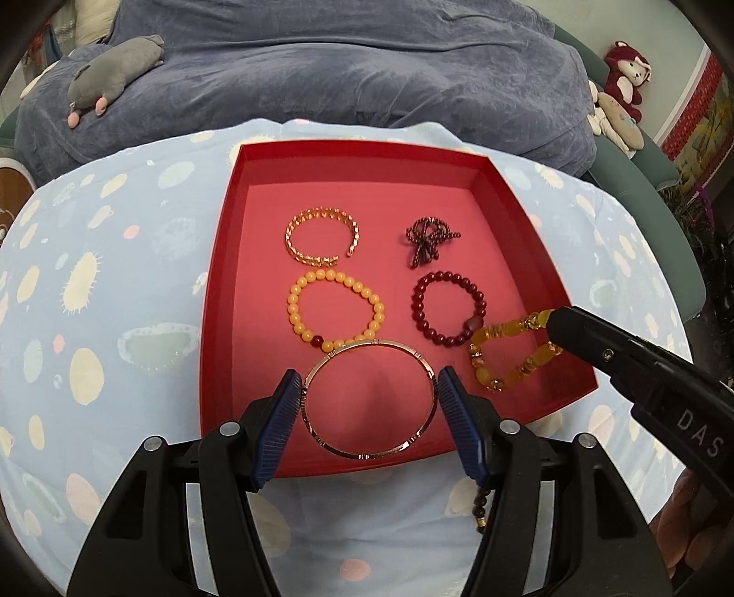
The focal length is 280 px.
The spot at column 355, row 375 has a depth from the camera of 0.176 meters.
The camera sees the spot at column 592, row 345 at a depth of 0.093 meters.
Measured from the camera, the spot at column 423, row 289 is 0.209 meters away.
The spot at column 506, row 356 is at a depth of 0.199 meters.
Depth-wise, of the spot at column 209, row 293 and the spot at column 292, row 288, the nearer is the spot at column 209, row 293.
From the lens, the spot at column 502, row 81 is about 0.707 meters away.
